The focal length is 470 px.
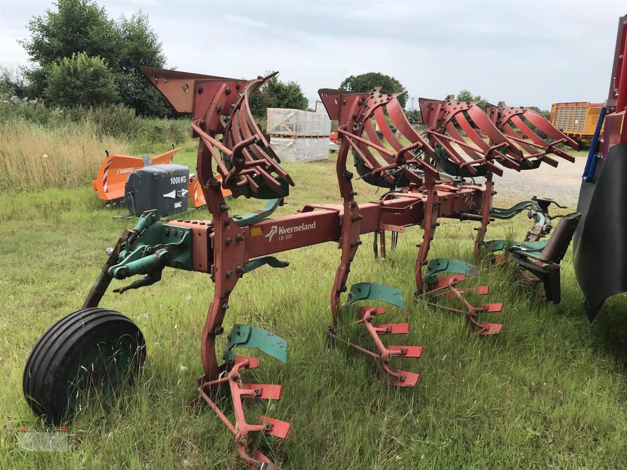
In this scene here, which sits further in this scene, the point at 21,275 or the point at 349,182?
the point at 21,275

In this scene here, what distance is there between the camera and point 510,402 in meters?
2.83

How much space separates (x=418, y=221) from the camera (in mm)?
4234

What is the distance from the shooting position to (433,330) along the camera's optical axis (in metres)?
3.51

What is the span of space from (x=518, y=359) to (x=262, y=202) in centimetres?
687

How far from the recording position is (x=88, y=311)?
2299 mm

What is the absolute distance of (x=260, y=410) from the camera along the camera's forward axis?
238 centimetres

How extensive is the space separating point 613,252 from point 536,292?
1.81m

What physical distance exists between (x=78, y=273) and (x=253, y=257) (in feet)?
10.5

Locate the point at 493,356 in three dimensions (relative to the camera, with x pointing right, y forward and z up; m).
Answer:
(1.30, 3.37, -0.88)

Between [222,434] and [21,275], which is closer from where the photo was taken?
[222,434]

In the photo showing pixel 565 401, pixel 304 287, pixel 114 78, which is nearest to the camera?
pixel 565 401

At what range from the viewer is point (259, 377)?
8.94ft

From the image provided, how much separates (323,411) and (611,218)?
1.99 meters

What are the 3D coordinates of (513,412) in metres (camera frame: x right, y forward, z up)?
(1.17, 2.73, -1.04)

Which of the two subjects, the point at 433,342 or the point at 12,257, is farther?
the point at 12,257

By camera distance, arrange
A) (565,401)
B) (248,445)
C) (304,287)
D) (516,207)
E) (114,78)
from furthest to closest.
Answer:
(114,78) → (516,207) → (304,287) → (565,401) → (248,445)

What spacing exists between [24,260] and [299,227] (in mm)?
3990

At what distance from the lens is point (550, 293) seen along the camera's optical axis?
367cm

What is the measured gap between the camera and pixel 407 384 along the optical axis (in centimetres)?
272

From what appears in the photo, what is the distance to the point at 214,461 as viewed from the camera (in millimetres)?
2098

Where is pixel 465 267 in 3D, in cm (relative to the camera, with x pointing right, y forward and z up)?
(124, 382, -27)

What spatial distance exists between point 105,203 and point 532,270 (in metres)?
6.77
